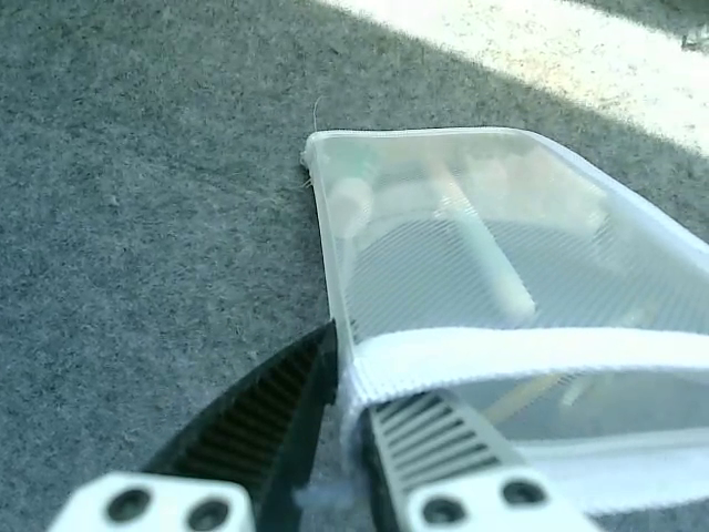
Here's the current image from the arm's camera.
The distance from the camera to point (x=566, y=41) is 29 cm.
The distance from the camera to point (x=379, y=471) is 9 cm.
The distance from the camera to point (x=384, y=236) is 25 cm.
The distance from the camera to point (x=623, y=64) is 29 cm.
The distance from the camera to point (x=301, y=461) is 10 cm.
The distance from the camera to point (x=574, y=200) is 27 cm.
